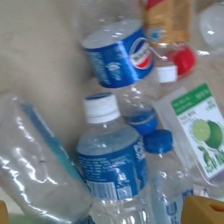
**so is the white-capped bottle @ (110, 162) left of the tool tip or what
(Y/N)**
N

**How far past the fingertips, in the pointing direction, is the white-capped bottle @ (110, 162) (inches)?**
That'd be 4.5 in.

